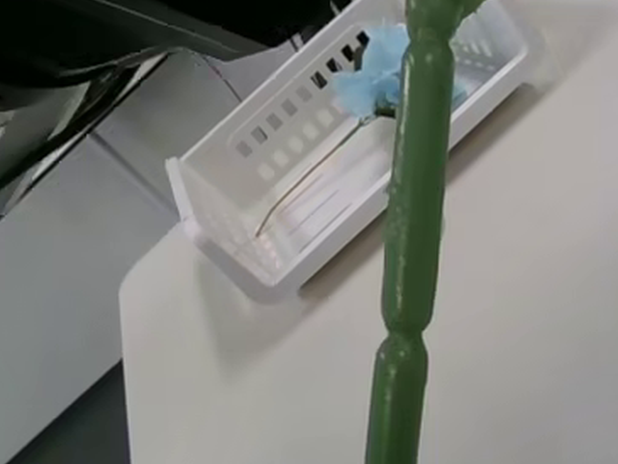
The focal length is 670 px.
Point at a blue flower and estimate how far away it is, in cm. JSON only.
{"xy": [378, 83], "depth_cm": 63.2}
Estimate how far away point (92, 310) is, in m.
2.49
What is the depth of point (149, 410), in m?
0.65
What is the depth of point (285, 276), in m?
0.60
